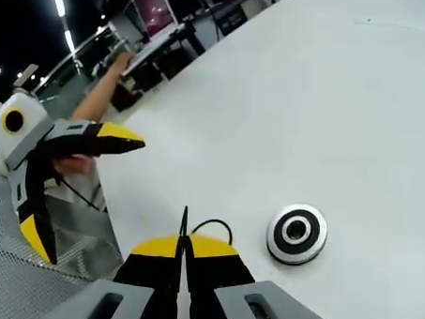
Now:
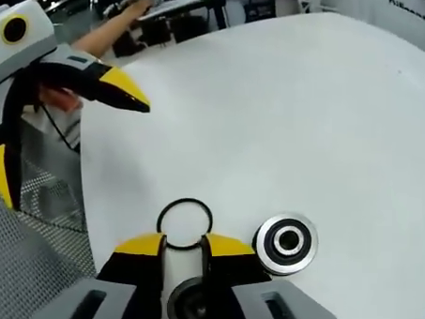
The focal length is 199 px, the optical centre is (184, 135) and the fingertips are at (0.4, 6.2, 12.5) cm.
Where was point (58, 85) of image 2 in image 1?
[68, 154]
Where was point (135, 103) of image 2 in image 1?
[131, 143]
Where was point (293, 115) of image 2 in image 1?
[280, 112]
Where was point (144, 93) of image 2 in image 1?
[137, 132]
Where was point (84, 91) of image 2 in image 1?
[90, 150]
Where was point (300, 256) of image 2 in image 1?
[310, 243]
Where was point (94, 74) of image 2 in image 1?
[92, 133]
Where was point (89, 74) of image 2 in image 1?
[89, 135]
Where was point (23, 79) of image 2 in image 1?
[35, 158]
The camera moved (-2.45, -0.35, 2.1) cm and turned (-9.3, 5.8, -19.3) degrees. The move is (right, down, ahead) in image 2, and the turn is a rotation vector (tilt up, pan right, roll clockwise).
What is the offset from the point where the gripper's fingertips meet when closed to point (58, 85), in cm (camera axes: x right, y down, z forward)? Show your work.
Match in image 1: (68, 154)
Lens distortion: too large to triangulate
Depth by eye: about 16.8 cm
Right of the camera: about -12.8 cm
Down from the camera: about -5.0 cm
Offset = (right, down, depth) - fingertips = (-12.8, -5.0, 16.8) - (0.4, 6.2, 12.5) = (-13.2, -11.2, 4.3) cm
If I closed now, would that point be between the fingertips? no
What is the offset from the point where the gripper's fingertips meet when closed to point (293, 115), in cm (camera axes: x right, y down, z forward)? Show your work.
Match in image 1: (280, 112)
Lens distortion: too large to triangulate
Depth by eye: about 20.3 cm
Right of the camera: about 12.4 cm
Down from the camera: about -2.2 cm
Offset = (right, down, depth) - fingertips = (12.4, -2.2, 20.3) - (0.4, 6.2, 12.5) = (12.0, -8.4, 7.8) cm
If I closed now, would that point be between the fingertips? no
